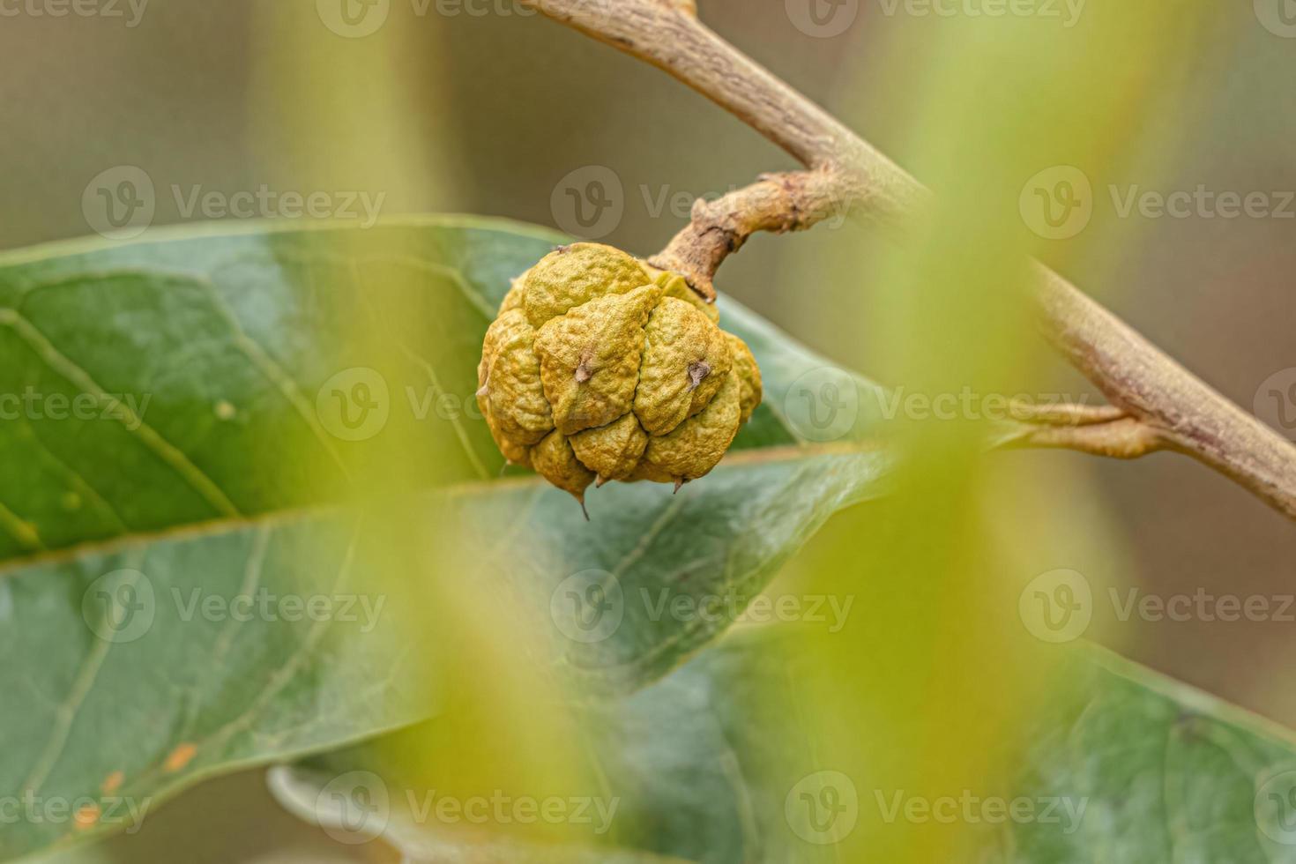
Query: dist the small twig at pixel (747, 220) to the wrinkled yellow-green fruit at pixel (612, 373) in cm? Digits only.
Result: 1.6
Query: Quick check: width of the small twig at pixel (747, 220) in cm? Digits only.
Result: 0.4
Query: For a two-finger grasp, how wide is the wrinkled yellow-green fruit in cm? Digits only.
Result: 2.1
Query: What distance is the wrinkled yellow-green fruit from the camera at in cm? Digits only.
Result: 13.0
